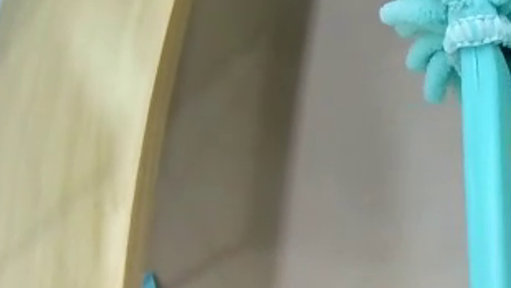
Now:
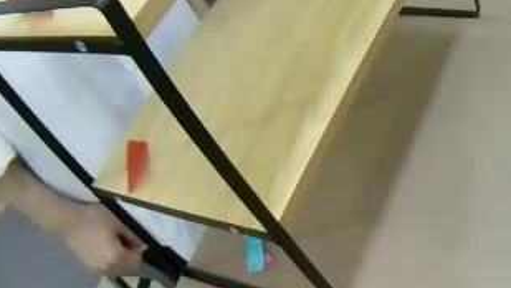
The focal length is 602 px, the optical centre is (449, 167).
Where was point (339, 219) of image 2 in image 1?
[235, 240]
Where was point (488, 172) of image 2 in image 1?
[407, 135]
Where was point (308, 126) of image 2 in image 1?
[113, 218]
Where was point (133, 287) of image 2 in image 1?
hidden
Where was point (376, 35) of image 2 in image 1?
[170, 28]
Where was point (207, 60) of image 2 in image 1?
out of view
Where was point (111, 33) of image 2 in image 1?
out of view
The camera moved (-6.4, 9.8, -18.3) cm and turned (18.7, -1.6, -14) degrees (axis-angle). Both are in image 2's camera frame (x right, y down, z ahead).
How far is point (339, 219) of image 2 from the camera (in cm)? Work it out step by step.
Same point in image 1: (235, 240)
Lens distortion: too large to triangulate
Depth by eye ~ 57.8 cm
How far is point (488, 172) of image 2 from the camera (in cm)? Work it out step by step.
Same point in image 1: (407, 135)
Lens distortion: small
With the camera's turn undone = (407, 135) rotated by (-18.7, 1.6, 14) degrees = (407, 326)
Shift in y = 326 - 172 = 154 px
Pixels from centre = 326 - 167 = 159 px
Depth = (focal length * move down - pixels from centre * move ahead) / shift = (602 * 9.8 - 159 * (-18.3)) / 154 = (5899.6 - (-2909.7)) / 154 = 8809.3 / 154 = 57.2 cm
